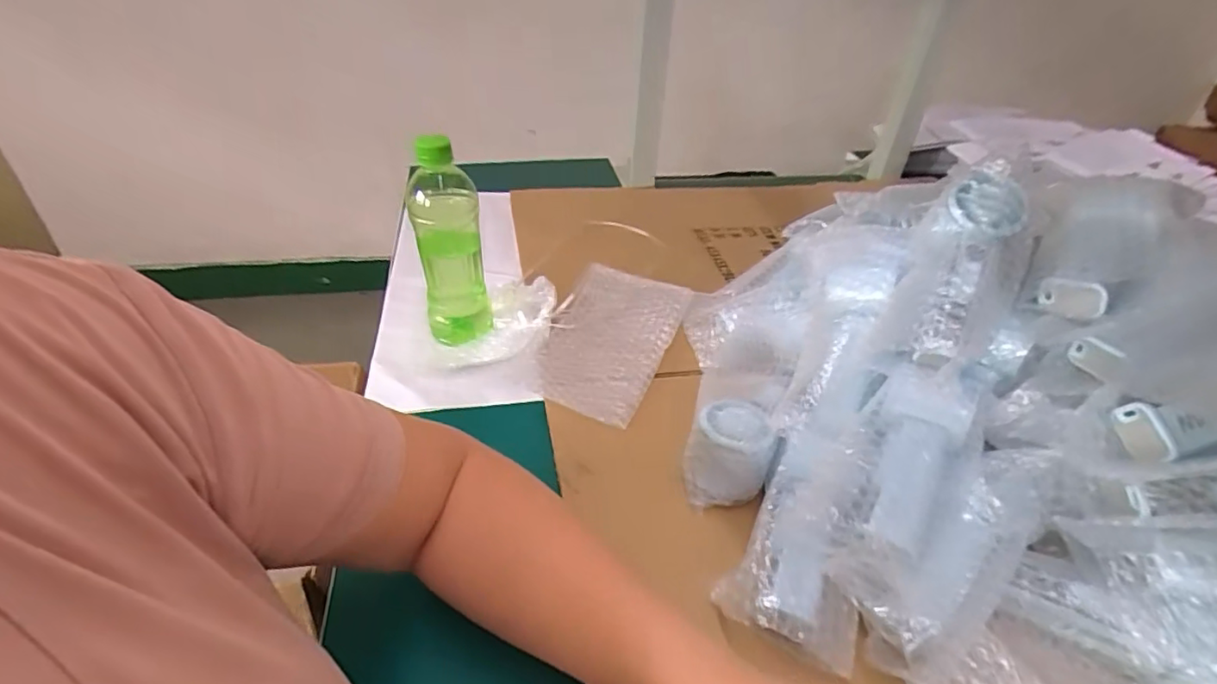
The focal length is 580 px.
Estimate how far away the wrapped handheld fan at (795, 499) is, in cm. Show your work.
Endpoints: (866, 305), (830, 673)
Physical span ≈ 25.4 cm
Apparent span = √((866 - 830)² + (673 - 305)²) = 370 px
Depth = focal length · physical span / apparent span = 580 · 25.4 / 370 = 39.8 cm
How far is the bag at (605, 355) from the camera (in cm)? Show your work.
Endpoints: (641, 277), (576, 412)
Physical span ≈ 15.3 cm
Apparent span = √((641 - 576)² + (412 - 277)²) = 150 px
Depth = focal length · physical span / apparent span = 580 · 15.3 / 150 = 59.2 cm
